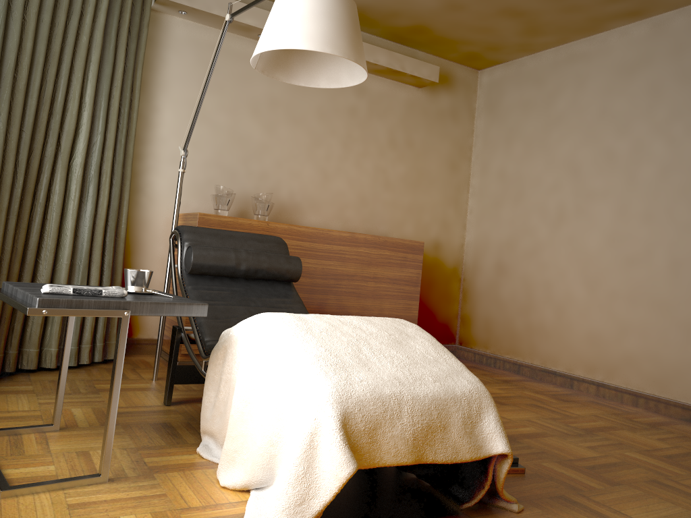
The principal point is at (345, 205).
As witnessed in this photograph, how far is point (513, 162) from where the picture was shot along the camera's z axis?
4.75 m

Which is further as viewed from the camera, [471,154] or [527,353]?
[471,154]

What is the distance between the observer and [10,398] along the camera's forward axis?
2461 millimetres

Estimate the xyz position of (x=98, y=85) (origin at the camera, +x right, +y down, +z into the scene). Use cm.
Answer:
(-133, -65, 322)

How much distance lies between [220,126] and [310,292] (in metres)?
1.26

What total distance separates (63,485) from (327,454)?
2.55 feet

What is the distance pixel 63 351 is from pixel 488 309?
3.41 meters

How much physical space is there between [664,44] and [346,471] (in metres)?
3.51

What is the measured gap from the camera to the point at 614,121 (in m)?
4.01

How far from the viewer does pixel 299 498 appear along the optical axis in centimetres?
144

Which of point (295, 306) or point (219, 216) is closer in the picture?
point (295, 306)

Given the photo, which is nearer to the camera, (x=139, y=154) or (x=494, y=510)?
(x=494, y=510)

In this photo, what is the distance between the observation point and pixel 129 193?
11.4 feet

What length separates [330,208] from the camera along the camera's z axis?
14.5 feet

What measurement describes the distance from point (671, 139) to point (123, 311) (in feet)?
11.0

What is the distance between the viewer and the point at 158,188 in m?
3.78

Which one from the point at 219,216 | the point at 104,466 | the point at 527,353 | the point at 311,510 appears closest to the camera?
the point at 311,510

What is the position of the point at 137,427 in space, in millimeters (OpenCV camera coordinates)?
(-785, 839, 2246)

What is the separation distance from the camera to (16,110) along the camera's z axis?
265 centimetres

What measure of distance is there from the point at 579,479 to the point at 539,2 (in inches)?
113

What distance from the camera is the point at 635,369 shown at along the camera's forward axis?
12.0 feet

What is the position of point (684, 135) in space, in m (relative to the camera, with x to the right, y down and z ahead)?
(2.04, -0.42, 3.59)

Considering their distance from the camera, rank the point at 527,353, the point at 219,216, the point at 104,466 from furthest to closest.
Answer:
the point at 527,353
the point at 219,216
the point at 104,466
